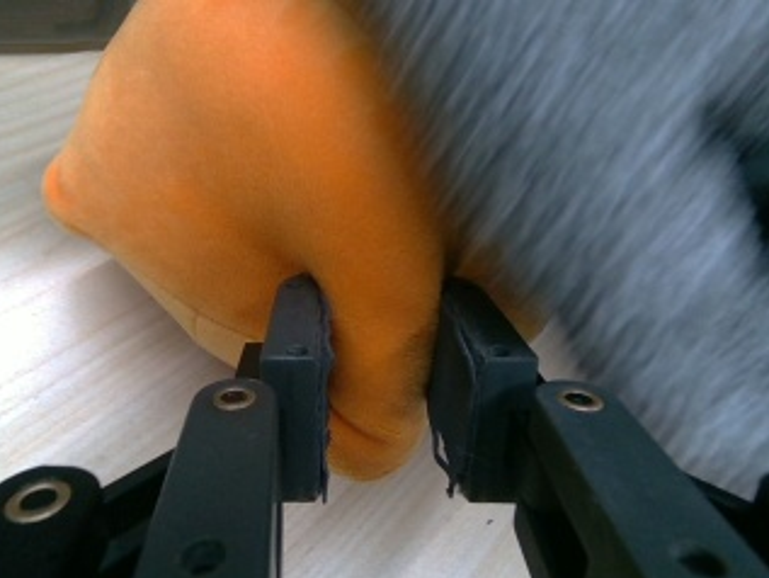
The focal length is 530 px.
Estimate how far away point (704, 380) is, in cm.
9.7
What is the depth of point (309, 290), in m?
0.097
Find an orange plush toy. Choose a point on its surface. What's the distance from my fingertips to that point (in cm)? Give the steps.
Where the fingertips would meet: pixel (377, 326), depth ≈ 11.4 cm
Orange plush toy: pixel (236, 176), depth ≈ 11.4 cm
Ahead = object depth - fingertip depth = 11.4 - 11.4 = 0.0 cm
Right of the fingertips ≈ -3.0 cm
Down from the fingertips ≈ -3.3 cm
Straight-line distance = √(ahead² + right² + down²) = √(0.0² + (-3.0)² + (-3.3)²) = 4.5 cm
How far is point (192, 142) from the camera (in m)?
0.115
